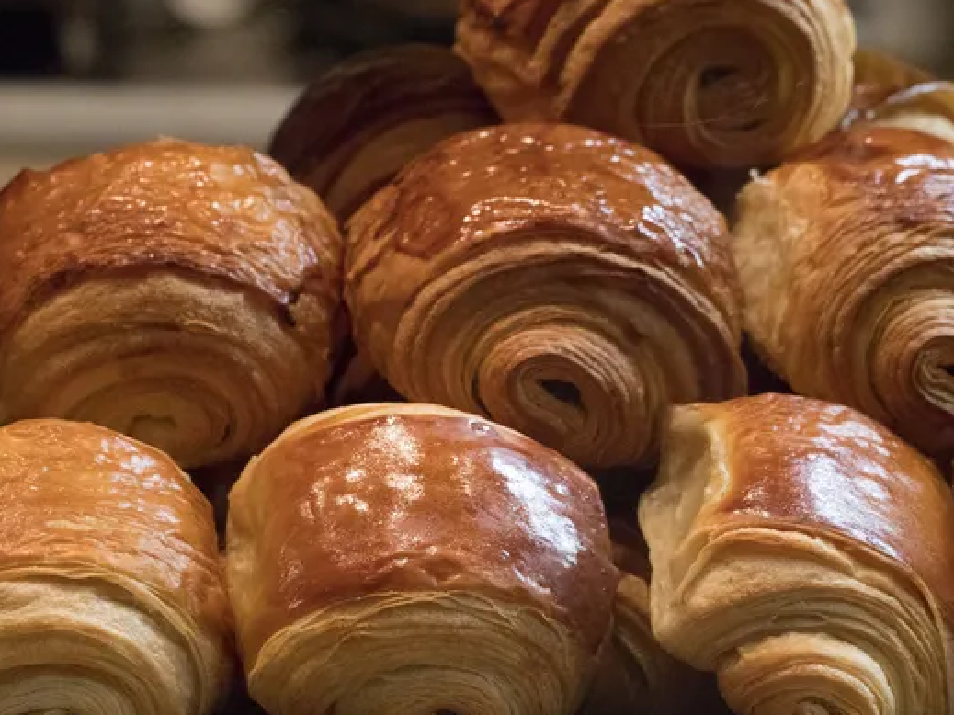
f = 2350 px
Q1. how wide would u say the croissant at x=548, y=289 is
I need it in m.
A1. 0.081 metres

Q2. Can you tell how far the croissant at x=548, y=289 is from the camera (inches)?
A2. 18.4 inches

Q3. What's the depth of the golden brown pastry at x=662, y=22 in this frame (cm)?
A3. 50.3 centimetres

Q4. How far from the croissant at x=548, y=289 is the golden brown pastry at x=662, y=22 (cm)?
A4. 7.3 centimetres

